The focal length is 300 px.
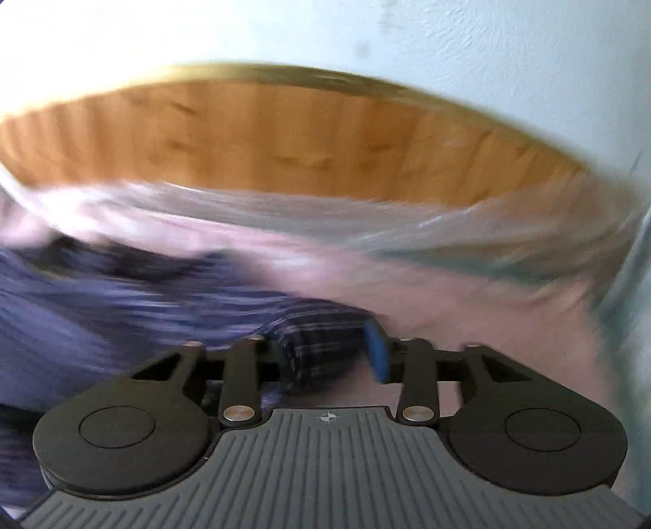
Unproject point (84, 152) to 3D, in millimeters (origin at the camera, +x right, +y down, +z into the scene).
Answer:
(-400, -197, 336)

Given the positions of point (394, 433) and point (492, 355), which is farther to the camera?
point (492, 355)

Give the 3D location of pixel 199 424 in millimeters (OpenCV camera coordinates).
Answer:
(-28, 31, 53)

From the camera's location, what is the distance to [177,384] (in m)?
0.07

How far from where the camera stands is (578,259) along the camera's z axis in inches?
13.28

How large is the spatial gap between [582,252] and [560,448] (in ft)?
1.43

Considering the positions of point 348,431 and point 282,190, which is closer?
point 348,431

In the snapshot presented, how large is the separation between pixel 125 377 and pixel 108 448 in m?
0.03

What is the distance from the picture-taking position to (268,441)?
5.2 centimetres

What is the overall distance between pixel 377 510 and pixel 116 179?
0.51 metres

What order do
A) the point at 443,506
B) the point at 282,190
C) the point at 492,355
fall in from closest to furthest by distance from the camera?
the point at 443,506, the point at 492,355, the point at 282,190

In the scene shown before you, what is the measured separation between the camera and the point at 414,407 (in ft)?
0.20

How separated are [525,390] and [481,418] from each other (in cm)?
1.8

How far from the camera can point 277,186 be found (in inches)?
14.87

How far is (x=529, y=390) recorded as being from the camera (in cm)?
6.1

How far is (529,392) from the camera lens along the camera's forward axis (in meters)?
0.06

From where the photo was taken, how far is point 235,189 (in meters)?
0.38

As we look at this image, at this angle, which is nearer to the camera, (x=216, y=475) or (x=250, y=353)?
(x=216, y=475)

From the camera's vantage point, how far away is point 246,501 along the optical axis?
3.8 centimetres

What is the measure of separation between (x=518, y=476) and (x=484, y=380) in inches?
1.29

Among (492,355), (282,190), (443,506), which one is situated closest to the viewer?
(443,506)

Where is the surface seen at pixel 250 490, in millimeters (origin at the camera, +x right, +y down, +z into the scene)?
(-14, 36, 40)
